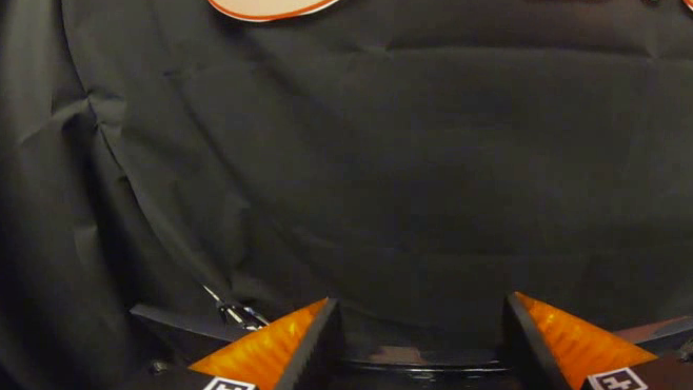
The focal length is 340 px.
1. How far is pixel (215,150) from where the picture was taken?
[1] 599 mm
[2] 2927 mm
[3] 1017 mm
[4] 1725 mm
[1] 599 mm
2. Taking pixel (629,361) as the closer one, how much farther is the black cloth wall at pixel (420,143)?
[1] 382 mm
[2] 652 mm
[1] 382 mm
3. Please identify which of pixel (141,86) and pixel (469,322) is nearest the camera.
[1] pixel (469,322)
[2] pixel (141,86)
[2] pixel (141,86)
4. I'm wondering how far the black cloth wall at pixel (420,143) is from pixel (171,245).
[1] 590 mm
[2] 418 mm
[1] 590 mm
5. How far is pixel (240,31) from me, looking through this camera?
[1] 429 mm
[2] 709 mm
[1] 429 mm
